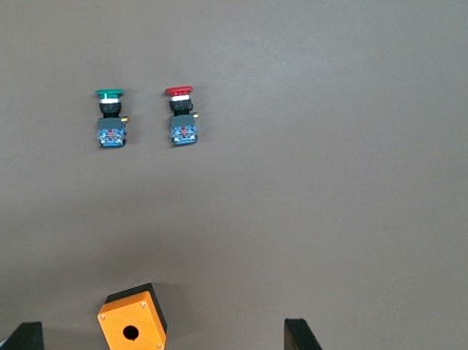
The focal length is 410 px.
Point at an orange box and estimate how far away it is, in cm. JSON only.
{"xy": [132, 323], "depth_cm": 55.7}
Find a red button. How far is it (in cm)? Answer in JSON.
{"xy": [181, 119], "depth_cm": 55.0}
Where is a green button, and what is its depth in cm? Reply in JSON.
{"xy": [109, 119], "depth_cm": 55.2}
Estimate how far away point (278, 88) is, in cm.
56.9
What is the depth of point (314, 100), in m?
0.57
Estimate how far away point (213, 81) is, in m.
0.57
